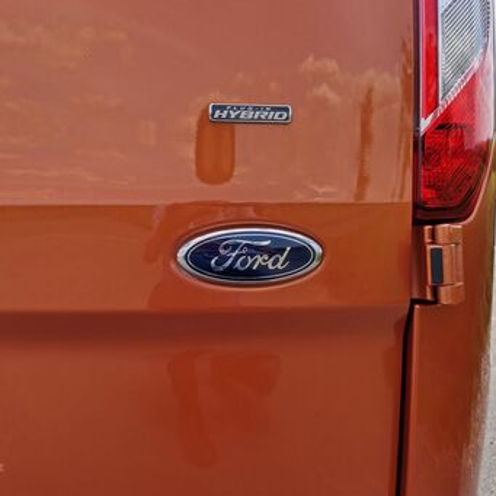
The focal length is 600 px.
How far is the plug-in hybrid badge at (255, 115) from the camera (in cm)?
62.9
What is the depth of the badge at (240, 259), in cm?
62.4
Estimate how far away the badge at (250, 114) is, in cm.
62.9
